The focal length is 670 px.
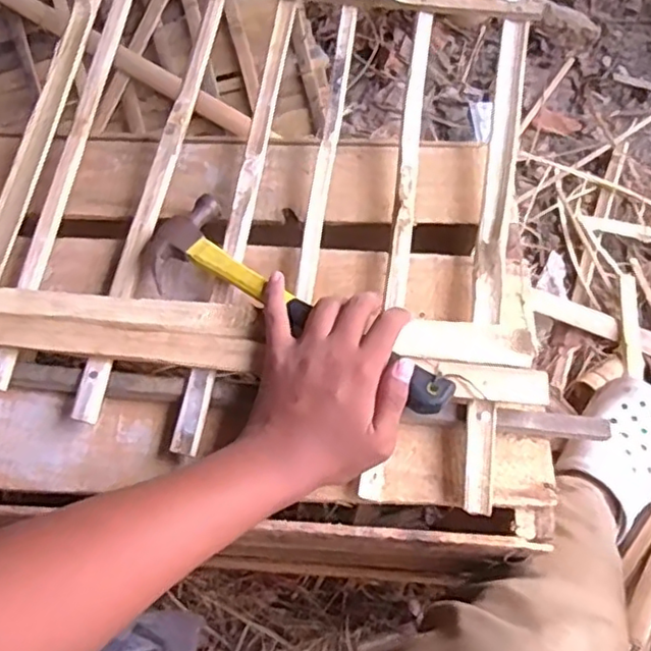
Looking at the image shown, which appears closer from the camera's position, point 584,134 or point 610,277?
point 610,277

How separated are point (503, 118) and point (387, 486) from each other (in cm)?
33.5

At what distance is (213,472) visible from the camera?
0.43 m

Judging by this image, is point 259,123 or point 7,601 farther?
point 259,123

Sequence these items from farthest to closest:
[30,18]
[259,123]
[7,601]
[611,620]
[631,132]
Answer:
[631,132] > [30,18] > [259,123] > [611,620] > [7,601]

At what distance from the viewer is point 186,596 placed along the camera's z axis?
0.76 metres

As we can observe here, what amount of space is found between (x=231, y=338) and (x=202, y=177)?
7.35 inches

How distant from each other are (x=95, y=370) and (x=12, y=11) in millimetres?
654

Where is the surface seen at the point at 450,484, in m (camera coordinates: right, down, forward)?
(0.093, 0.116, 0.502)

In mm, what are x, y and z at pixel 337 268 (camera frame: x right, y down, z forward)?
(10, -50, 572)

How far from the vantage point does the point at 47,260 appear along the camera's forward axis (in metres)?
0.57

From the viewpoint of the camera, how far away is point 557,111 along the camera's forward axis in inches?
43.57

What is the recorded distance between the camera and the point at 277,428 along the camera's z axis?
461mm

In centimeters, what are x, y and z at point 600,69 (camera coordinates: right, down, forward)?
(48.0, -44.9, 114.5)

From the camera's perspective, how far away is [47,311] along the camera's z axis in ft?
1.75

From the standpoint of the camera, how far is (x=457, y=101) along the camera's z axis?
1103 mm

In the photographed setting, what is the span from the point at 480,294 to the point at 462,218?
89 mm

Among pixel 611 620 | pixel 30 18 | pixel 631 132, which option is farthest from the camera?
pixel 631 132

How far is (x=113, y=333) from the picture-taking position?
1.699 ft

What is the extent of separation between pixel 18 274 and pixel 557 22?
1031 millimetres

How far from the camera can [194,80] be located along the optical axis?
2.034ft

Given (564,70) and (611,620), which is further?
(564,70)
